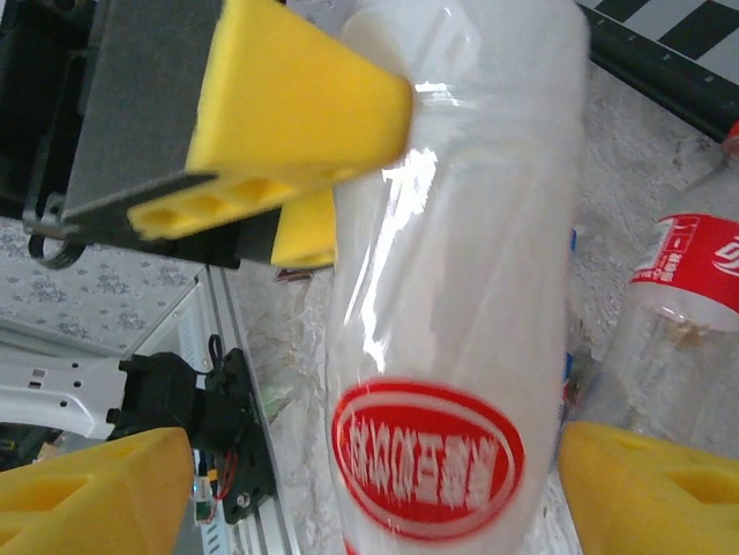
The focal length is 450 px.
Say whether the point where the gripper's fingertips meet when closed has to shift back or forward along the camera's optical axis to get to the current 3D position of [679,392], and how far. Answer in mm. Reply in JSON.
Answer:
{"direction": "forward", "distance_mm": 183}

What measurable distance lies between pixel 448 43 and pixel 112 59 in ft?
0.219

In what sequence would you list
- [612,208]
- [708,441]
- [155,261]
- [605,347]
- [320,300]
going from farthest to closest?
[155,261]
[320,300]
[612,208]
[605,347]
[708,441]

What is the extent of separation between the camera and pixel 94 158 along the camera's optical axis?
0.290 ft

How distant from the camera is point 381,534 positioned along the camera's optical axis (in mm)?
95

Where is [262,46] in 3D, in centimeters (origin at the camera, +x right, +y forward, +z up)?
(-1.9, 7.7, 4.0)

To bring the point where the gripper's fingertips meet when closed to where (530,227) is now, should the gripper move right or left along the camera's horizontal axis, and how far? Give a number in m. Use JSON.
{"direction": "right", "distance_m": 0.030}

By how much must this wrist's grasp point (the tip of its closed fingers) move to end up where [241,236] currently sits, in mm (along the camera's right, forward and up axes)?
(-46, 63, 50)

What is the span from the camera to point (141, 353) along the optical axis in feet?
2.495

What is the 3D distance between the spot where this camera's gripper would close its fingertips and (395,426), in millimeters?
9

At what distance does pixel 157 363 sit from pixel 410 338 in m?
0.418

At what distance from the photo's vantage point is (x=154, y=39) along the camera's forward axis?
8.5cm

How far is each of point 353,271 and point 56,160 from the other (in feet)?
0.249

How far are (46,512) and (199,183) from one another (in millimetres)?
54

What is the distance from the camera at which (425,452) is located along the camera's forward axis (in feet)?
0.290

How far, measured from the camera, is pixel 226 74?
0.076m

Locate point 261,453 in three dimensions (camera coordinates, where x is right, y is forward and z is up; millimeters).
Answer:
(-115, 472, -185)

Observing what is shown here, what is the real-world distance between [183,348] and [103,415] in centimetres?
29.6

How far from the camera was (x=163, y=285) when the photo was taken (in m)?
0.734

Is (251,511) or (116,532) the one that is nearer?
(116,532)

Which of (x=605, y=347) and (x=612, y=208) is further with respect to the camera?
(x=612, y=208)

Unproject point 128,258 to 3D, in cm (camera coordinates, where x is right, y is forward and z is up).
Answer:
(-36.7, 67.8, 3.0)

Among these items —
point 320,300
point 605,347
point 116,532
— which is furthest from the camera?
point 320,300

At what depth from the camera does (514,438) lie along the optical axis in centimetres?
8.9

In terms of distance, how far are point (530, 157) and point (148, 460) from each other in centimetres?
8.8

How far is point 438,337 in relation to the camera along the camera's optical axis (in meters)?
0.086

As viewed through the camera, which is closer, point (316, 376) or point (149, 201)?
point (149, 201)
